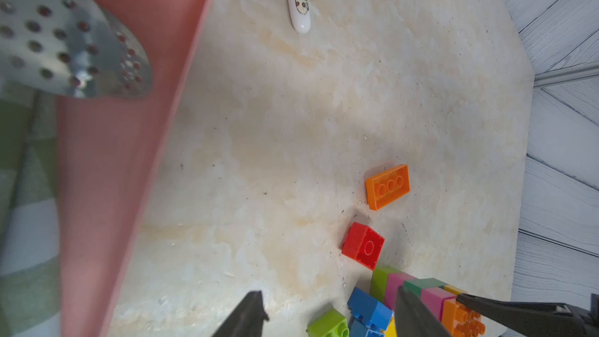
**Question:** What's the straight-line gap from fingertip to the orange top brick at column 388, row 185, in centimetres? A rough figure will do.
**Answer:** 18 centimetres

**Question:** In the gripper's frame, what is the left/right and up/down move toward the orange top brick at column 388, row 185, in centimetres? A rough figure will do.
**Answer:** right by 7 centimetres and down by 5 centimetres

